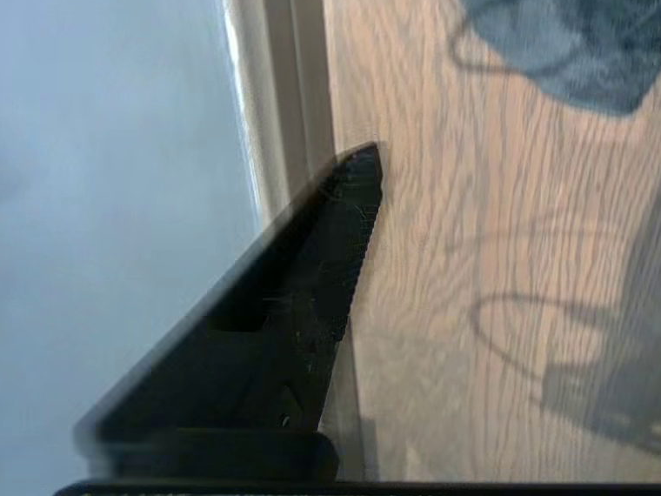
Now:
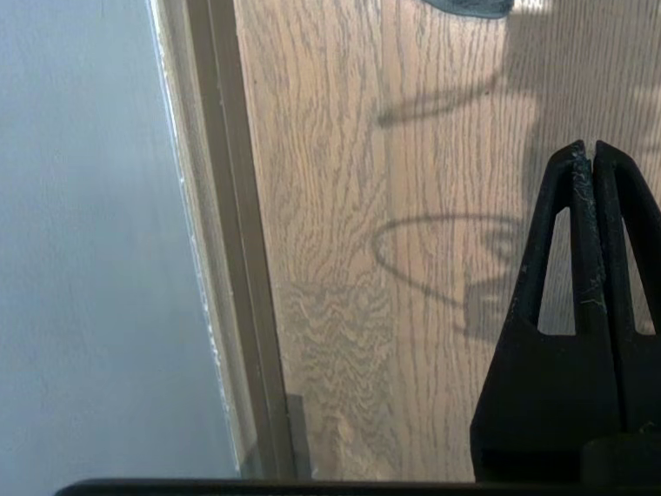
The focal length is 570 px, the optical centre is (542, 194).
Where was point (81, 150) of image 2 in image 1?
[153, 259]
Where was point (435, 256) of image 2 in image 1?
[519, 332]
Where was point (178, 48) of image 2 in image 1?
[263, 124]
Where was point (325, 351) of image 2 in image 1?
[399, 390]
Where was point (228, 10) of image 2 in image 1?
[321, 68]
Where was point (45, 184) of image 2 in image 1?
[113, 305]
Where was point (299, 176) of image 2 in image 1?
[385, 234]
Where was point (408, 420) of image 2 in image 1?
[473, 463]
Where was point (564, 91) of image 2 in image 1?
out of view
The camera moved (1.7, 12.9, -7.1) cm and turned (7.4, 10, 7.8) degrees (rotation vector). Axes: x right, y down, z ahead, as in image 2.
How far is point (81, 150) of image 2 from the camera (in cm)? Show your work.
In image 1: (153, 259)
Lens distortion: small
With the camera's turn undone = (153, 259) rotated by (-7.4, -10, -7.8) degrees = (-10, 422)
Disparity in y = 422 - 150 = 272 px
Pixels from centre = 422 - 194 = 228 px
Depth = (focal length × move down - pixels from centre × move ahead) / disparity = (570 × 12.9 - 228 × (-7.1)) / 272 = (7353 - (-1618.8)) / 272 = 8971.8 / 272 = 33.0 cm
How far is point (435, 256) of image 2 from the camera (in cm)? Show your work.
In image 1: (519, 332)
Lens distortion: small
With the camera's turn undone = (519, 332) rotated by (-7.4, -10, -7.8) degrees = (440, 426)
Disparity in y = 426 - 256 = 170 px
Pixels from centre = 426 - 194 = 232 px
Depth = (focal length × move down - pixels from centre × move ahead) / disparity = (570 × 12.9 - 232 × (-7.1)) / 170 = (7353 - (-1647.2)) / 170 = 9000.2 / 170 = 52.9 cm
